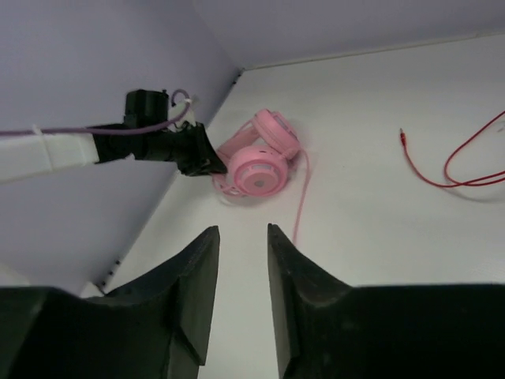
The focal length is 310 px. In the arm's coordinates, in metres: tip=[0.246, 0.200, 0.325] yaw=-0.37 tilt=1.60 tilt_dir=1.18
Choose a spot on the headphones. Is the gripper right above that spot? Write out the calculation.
Headphones: at (260, 162)
Spot straight below the gripper: (396, 364)
Gap right in the picture ≈ -0.107 m
Gap up in the picture ≈ 0.298 m
Picture right, in the arm's axes = (cos(yaw), sin(yaw)) = (cos(-0.37), sin(-0.37)) = (0.932, -0.362)
Picture up, in the arm's axes = (-sin(yaw), cos(yaw)) = (0.362, 0.932)
Move = gap right · picture right + gap up · picture up = -0.107 · (0.932, -0.362) + 0.298 · (0.362, 0.932) = (0.008, 0.316) m
Goal = tip + move = (0.246, 0.200) + (0.008, 0.316) = (0.254, 0.516) m
Distance to move = √(0.008² + 0.316²) = 0.316 m
Lined up (within 0.02 m)? 0.316 ≥ 0.02, so no
